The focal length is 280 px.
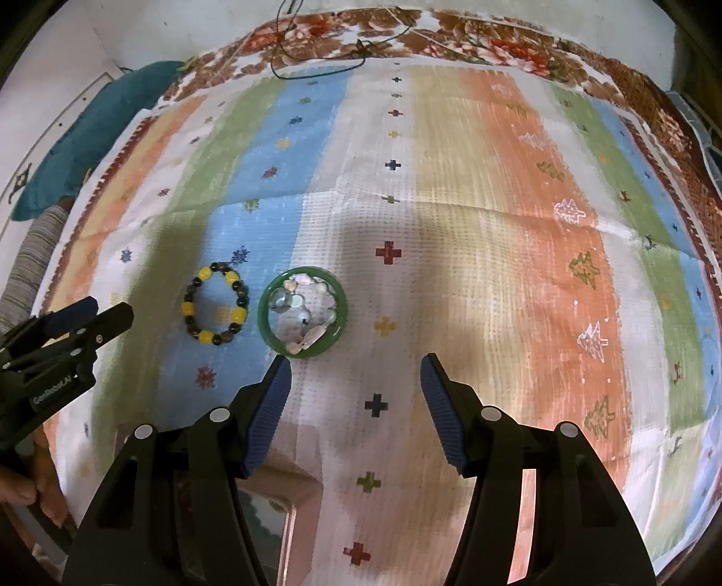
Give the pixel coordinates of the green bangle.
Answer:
(303, 311)

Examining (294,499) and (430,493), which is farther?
(430,493)

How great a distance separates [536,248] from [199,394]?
1.048 feet

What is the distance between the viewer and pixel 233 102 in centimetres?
39.8

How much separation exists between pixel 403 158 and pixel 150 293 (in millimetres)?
311

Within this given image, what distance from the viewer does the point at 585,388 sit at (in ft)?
0.520

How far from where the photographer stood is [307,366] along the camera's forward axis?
196 millimetres

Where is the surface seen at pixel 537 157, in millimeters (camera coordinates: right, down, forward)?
(218, -170, 260)

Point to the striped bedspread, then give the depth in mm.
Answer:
(497, 226), 222 mm

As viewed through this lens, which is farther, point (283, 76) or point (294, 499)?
point (283, 76)

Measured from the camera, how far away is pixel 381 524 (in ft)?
0.455

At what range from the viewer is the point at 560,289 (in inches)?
7.66

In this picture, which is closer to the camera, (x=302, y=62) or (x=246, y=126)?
(x=246, y=126)

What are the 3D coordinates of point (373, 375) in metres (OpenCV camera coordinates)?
(0.009, 0.056, 0.187)

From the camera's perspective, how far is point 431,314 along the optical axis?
199 millimetres

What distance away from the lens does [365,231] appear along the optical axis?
23.2cm

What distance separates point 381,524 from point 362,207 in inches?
10.14

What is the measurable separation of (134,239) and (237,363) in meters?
0.256

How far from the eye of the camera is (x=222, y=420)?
70 millimetres
